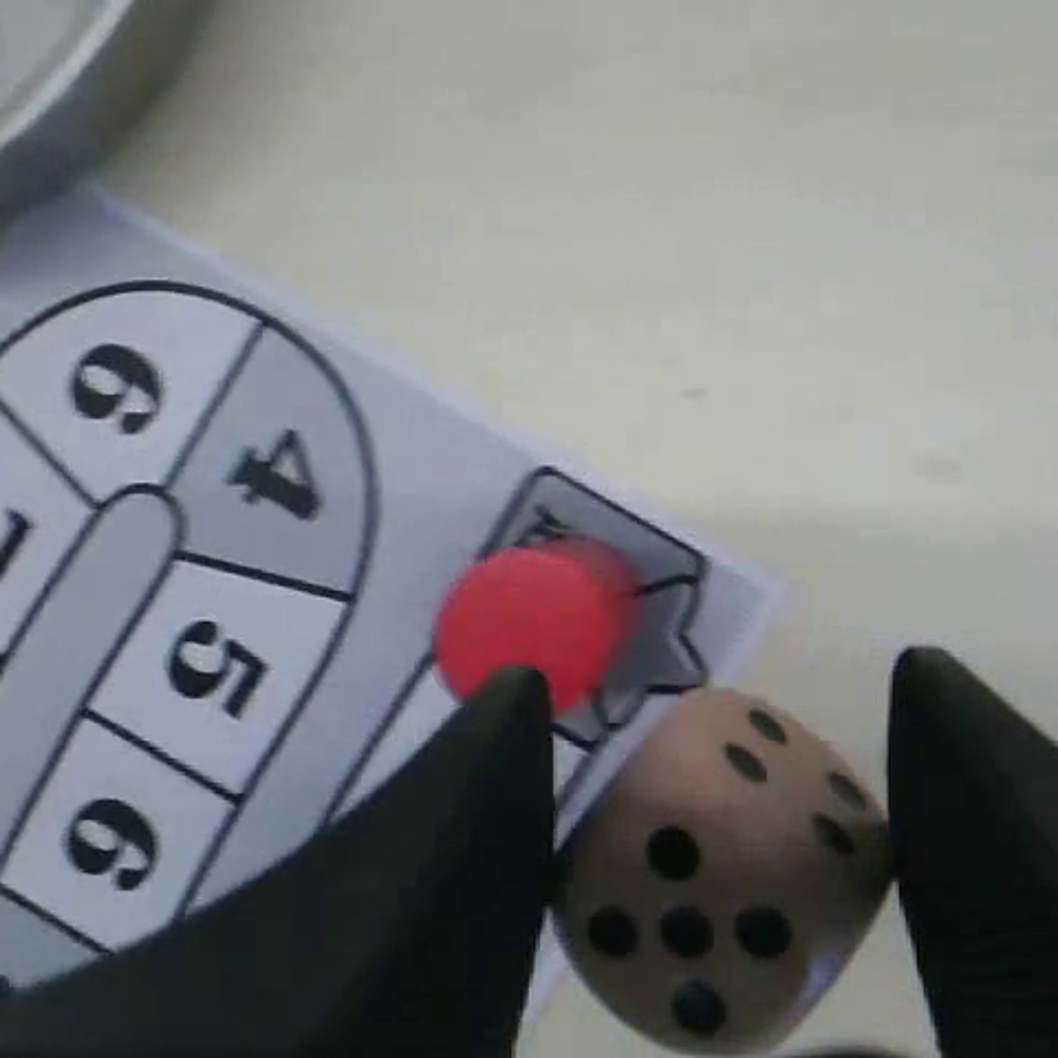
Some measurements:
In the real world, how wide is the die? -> roughly 3.0 cm
